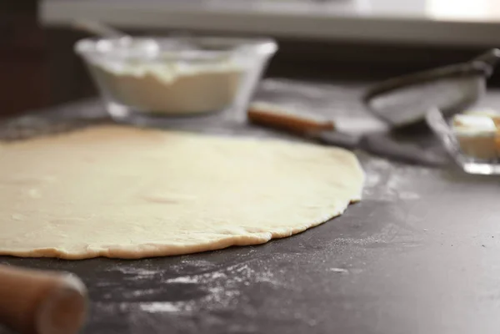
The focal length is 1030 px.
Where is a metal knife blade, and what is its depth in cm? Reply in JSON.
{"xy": [382, 148], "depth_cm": 93.0}
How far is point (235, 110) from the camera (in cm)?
106.9
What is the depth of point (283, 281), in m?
0.648
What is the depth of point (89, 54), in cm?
101.3
